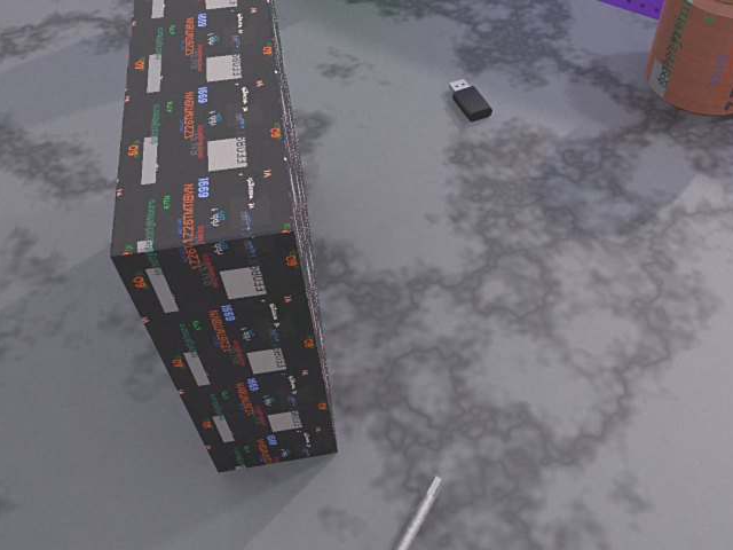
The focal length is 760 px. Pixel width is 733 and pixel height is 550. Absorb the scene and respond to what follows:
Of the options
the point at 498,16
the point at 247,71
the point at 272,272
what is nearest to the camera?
the point at 272,272

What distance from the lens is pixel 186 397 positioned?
319mm

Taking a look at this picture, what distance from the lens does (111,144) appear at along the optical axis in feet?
1.748

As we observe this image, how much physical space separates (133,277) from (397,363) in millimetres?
185

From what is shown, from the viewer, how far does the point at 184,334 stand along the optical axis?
28.5cm

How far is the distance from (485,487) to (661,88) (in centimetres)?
31.8

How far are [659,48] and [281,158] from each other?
0.352m

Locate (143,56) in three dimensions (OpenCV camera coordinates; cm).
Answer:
(-9.0, -8.8, 31.3)

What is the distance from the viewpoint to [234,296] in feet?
0.893

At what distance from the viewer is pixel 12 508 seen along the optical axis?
37.3 cm

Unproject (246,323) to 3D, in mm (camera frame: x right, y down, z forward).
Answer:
(-44, 18, 286)

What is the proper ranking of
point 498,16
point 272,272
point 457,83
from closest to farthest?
point 272,272 < point 457,83 < point 498,16

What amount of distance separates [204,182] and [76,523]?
196mm

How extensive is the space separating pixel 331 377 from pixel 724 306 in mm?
224

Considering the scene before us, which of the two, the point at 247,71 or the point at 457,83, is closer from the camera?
the point at 247,71

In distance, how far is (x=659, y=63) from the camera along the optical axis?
51.6 cm

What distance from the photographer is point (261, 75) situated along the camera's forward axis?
0.302 m

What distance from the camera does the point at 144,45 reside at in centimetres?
31.8

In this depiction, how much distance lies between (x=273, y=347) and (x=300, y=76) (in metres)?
0.323

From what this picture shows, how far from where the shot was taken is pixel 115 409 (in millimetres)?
403

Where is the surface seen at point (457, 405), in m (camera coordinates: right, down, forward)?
(0.047, 0.067, 0.392)

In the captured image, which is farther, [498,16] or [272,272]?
[498,16]
